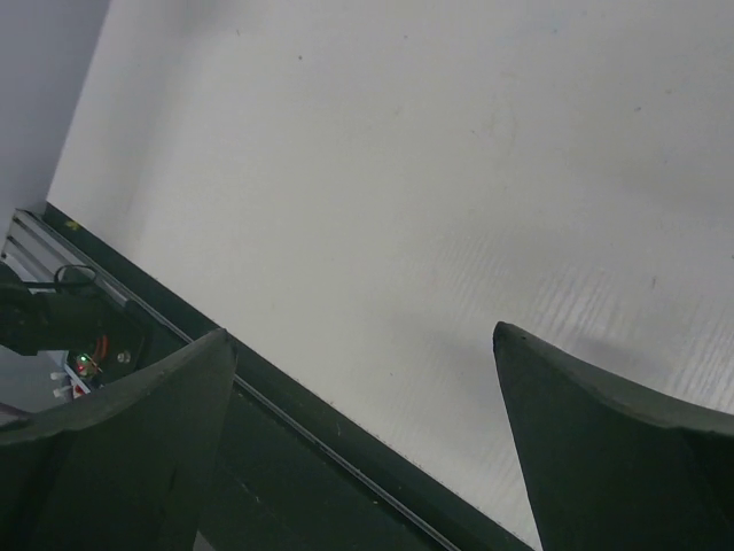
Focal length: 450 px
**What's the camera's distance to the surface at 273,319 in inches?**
About 15.0 inches

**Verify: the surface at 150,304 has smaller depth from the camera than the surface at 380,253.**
No

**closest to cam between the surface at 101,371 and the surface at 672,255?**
The surface at 672,255

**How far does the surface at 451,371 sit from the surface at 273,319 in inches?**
About 6.4 inches

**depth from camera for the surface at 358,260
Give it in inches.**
About 13.5 inches

